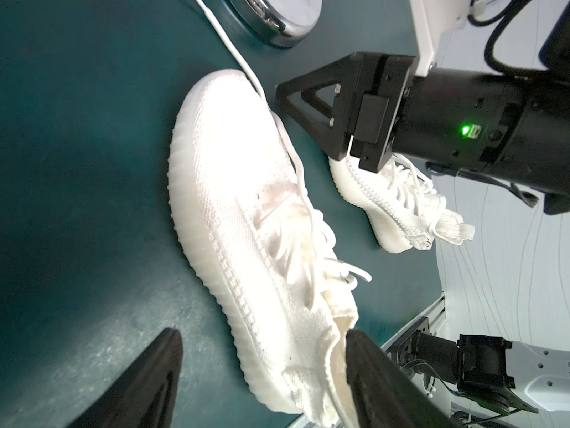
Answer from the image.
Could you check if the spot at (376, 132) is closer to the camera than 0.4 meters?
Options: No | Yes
Yes
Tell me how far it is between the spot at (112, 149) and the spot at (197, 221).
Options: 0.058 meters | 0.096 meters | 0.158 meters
0.058 meters
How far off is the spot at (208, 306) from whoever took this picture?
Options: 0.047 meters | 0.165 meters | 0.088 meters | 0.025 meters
0.165 meters
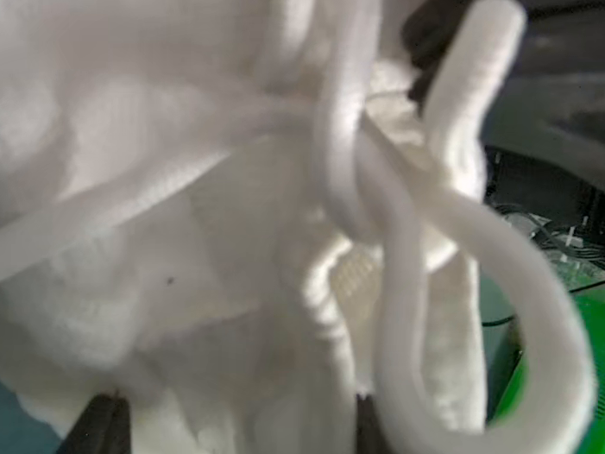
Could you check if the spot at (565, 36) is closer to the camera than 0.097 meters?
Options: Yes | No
Yes
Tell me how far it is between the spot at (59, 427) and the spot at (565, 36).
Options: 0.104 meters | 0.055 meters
0.104 meters
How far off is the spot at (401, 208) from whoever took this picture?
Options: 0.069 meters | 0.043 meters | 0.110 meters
0.069 meters
